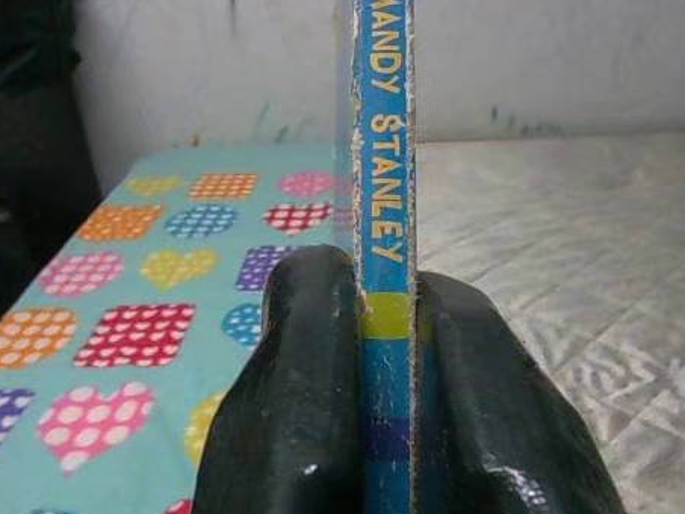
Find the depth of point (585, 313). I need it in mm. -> 766 millimeters.
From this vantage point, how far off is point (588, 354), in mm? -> 693 millimeters.
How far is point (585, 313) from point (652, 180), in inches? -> 19.8 inches.
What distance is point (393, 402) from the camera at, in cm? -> 7.3 centimeters.
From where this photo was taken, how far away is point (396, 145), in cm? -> 8.2 centimeters.
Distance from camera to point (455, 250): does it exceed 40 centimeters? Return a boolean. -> True
